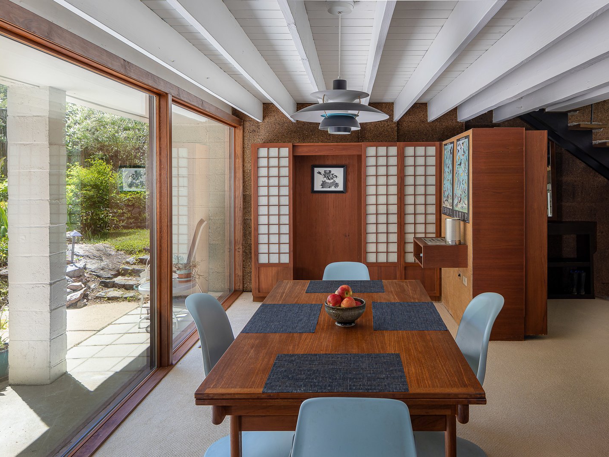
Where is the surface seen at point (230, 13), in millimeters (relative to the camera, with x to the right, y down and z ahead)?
(-429, -1258, 2609)

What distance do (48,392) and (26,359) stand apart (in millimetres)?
253

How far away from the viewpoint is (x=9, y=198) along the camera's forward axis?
1.93m

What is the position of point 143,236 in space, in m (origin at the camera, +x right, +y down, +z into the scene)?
(-1.16, 0.06, 3.24)

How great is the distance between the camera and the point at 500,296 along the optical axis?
2336 millimetres

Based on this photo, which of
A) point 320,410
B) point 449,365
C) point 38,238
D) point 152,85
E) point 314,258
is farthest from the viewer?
point 314,258

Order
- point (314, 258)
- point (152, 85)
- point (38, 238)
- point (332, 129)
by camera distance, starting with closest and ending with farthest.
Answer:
1. point (38, 238)
2. point (332, 129)
3. point (152, 85)
4. point (314, 258)

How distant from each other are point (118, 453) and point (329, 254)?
3816mm

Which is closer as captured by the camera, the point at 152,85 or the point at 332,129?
the point at 332,129

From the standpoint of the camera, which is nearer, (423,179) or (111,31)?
(111,31)

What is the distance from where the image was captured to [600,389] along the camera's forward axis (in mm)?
3020

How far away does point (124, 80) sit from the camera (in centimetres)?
286

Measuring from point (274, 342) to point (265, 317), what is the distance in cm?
40

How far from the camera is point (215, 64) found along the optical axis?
3.67m

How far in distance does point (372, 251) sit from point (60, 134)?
3.79 meters

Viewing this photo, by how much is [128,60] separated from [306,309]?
1.90 metres

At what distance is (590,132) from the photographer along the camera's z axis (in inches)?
201

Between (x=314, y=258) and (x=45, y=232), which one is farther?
(x=314, y=258)

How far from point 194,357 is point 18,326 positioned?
188 cm

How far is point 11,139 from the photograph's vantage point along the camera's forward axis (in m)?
1.94

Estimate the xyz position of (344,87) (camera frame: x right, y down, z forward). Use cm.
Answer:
(20, -72, 225)

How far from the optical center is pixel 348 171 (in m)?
5.77

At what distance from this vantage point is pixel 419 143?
5.21 meters
